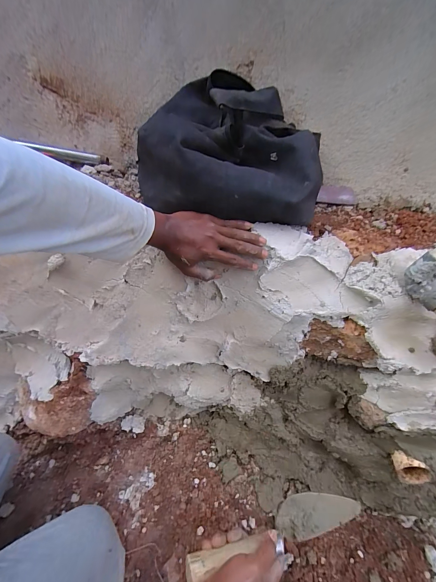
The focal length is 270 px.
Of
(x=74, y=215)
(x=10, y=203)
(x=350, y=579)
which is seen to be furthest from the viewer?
(x=350, y=579)

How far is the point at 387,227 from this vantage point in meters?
0.494

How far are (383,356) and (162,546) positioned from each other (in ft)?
1.969

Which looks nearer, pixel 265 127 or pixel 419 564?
pixel 265 127

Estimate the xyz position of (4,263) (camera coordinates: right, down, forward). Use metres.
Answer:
(-0.425, -0.054, 0.530)

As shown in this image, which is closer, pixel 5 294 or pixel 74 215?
pixel 74 215

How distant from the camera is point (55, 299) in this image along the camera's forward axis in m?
0.555

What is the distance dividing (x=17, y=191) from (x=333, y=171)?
58.2 centimetres

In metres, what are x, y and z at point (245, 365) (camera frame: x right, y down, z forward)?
(0.059, 0.156, 0.562)

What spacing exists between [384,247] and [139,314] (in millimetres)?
479

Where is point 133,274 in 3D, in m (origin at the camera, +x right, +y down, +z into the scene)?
(-0.165, -0.033, 0.521)

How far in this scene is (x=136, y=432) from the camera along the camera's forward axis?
701 mm

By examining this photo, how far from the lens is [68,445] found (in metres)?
0.694

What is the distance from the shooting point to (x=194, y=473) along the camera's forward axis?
69.4 cm

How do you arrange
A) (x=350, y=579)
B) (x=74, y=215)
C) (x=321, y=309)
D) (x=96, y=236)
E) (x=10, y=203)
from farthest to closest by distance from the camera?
(x=350, y=579)
(x=321, y=309)
(x=96, y=236)
(x=74, y=215)
(x=10, y=203)

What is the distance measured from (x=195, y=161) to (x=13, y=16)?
53.9 centimetres

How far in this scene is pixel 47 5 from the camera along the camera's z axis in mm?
519

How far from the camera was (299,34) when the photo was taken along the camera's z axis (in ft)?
1.553

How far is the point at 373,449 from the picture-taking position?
22.27 inches

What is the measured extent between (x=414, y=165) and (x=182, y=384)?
68.7 cm

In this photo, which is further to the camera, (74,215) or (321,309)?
(321,309)

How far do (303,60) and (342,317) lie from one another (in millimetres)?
488

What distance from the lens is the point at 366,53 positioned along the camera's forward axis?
490mm
